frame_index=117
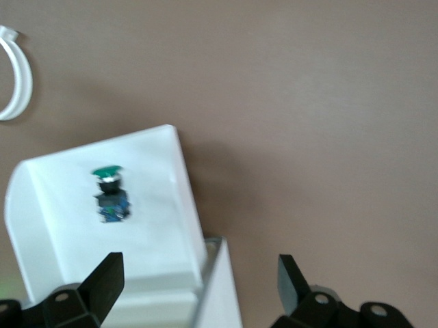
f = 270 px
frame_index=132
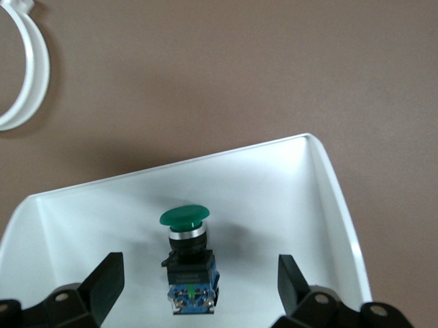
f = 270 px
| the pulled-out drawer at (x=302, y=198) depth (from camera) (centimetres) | 22 |
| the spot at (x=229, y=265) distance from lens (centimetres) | 23 |
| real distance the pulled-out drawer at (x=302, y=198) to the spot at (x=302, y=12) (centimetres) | 19 |
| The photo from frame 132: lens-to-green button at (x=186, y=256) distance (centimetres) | 20 |
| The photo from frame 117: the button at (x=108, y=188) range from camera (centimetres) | 38 |
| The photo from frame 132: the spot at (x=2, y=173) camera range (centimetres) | 34 |
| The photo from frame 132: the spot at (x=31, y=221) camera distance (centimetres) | 23 |
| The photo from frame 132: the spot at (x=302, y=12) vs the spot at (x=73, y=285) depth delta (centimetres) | 14 |
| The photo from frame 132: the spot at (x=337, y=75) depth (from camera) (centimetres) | 27 |
